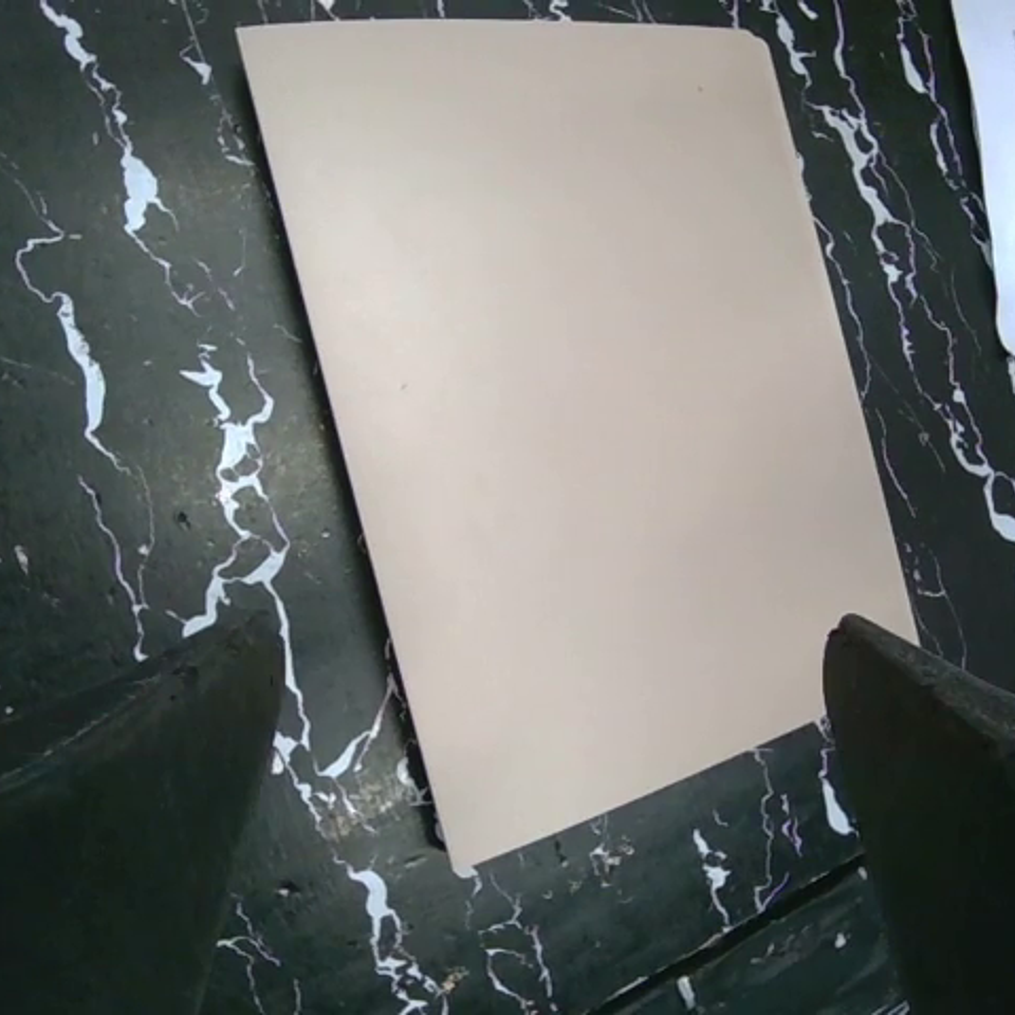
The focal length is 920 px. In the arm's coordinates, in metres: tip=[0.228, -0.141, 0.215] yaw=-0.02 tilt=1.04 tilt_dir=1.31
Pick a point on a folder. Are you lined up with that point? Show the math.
Folder: at (571, 381)
Going straight down, the gripper lands at: (351, 624)
Error right in the image ~ 0.085 m
Error up in the image ~ 0.098 m
Image right, in the arm's axes = (cos(yaw), sin(yaw)) = (cos(-0.02), sin(-0.02)) = (1.000, -0.020)
Image up, in the arm's axes = (-sin(yaw), cos(yaw)) = (0.020, 1.000)
Move = error right * image right + error up * image up = 0.085 * (1.000, -0.020) + 0.098 * (0.020, 1.000) = (0.087, 0.096) m
New position = tip + move = (0.228, -0.141) + (0.087, 0.096) = (0.315, -0.045) m
Distance to move = sqrt(0.087**2 + 0.096**2) = 0.130 m
Lined up (within 0.02 m)? 0.130 >= 0.02, so no
